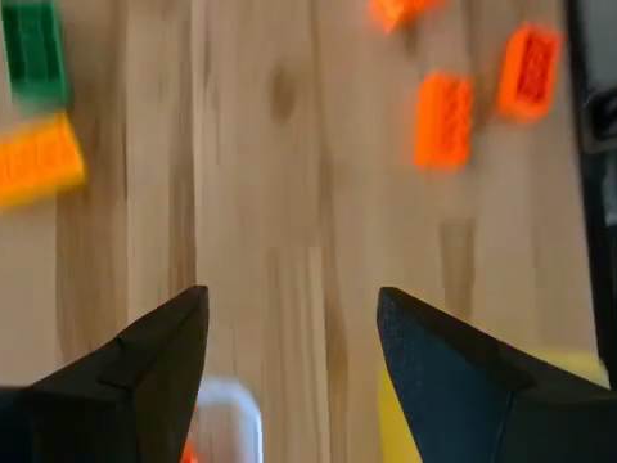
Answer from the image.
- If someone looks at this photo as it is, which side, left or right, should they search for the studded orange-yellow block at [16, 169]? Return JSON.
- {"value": "left"}
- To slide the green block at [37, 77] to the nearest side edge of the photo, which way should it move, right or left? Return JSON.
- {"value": "left"}
